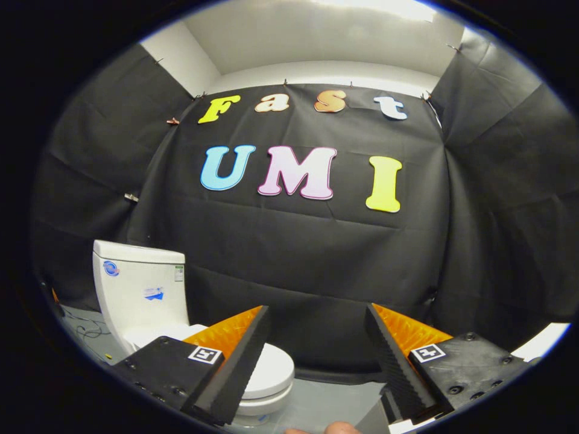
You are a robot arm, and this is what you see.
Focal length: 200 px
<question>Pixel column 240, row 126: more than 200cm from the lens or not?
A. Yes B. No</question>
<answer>B.</answer>
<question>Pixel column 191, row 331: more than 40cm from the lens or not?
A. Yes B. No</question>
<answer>A.</answer>
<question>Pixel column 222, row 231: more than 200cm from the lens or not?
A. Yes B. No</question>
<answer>B.</answer>
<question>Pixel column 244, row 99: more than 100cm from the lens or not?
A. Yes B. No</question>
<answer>A.</answer>
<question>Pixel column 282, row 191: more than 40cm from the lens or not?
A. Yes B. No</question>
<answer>A.</answer>
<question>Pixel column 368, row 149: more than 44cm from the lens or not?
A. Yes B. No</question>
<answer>A.</answer>
